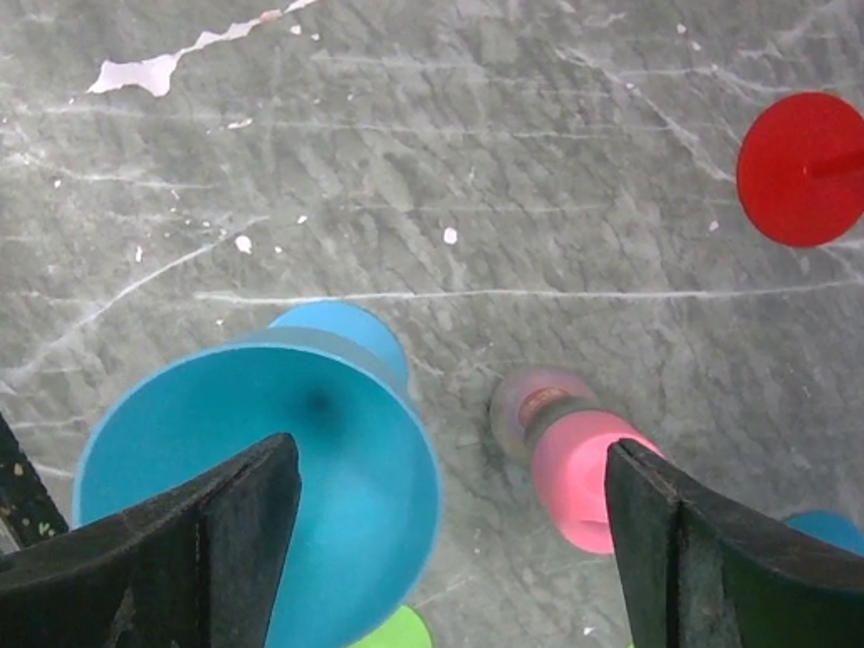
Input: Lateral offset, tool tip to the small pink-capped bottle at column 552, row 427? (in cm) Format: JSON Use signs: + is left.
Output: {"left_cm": -2.9}
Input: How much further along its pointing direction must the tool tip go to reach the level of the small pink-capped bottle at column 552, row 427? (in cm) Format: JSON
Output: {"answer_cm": 4.9}
